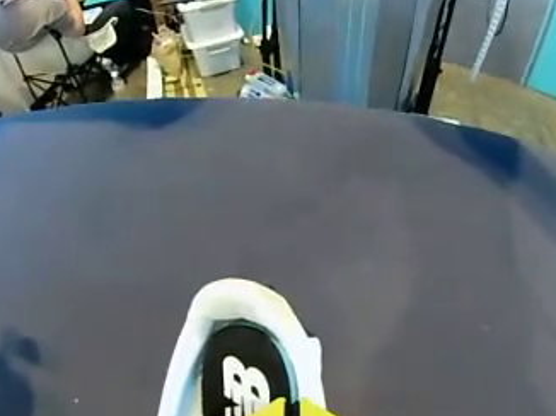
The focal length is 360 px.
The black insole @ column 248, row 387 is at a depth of 18.1 centimetres.
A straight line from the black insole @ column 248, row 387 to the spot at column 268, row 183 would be 22.7 centimetres long.
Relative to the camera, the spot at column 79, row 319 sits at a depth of 28.6 centimetres.
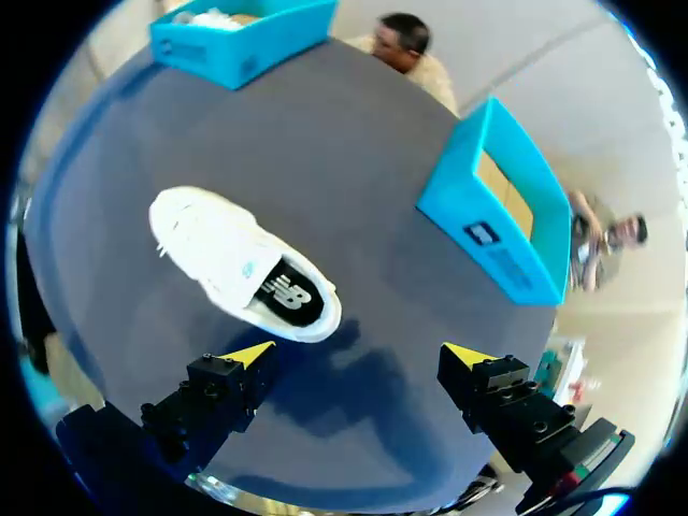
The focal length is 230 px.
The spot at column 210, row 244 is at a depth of 18.5 centimetres.
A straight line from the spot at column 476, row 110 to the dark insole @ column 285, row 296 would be 51.7 centimetres long.
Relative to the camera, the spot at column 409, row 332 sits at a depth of 35.5 centimetres.
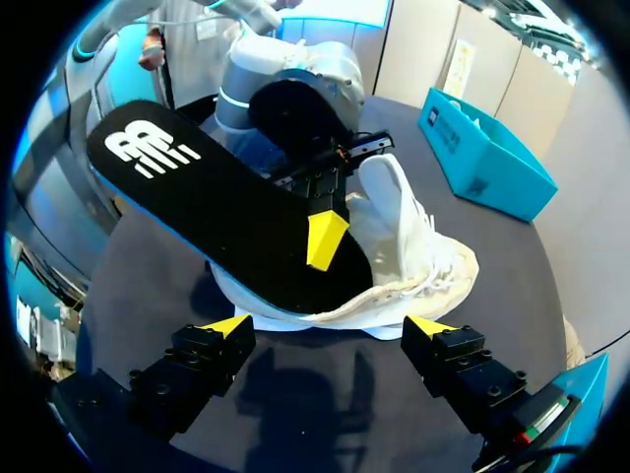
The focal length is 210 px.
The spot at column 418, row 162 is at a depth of 40.3 centimetres.
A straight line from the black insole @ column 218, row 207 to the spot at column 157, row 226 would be 26.6 centimetres long.
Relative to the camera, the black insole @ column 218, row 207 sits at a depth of 9.3 centimetres.
